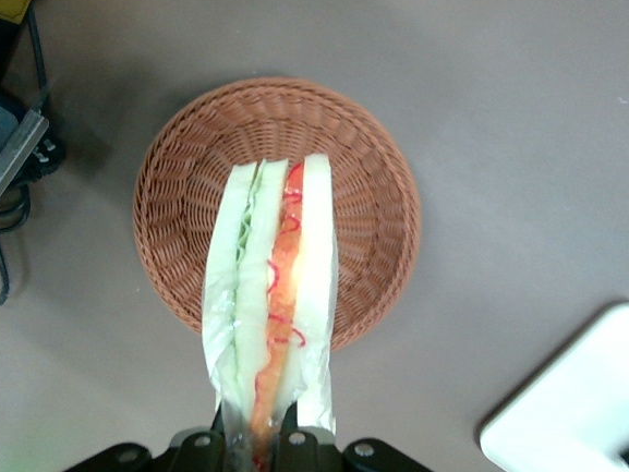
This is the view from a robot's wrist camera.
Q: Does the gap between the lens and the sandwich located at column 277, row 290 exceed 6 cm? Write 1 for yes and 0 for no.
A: 1
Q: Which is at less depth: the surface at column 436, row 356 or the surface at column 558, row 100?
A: surface at column 558, row 100
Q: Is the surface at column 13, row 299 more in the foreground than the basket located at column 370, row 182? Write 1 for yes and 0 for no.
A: 0
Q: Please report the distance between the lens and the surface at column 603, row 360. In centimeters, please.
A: 50.2
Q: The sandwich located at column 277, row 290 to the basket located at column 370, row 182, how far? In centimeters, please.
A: 32.1
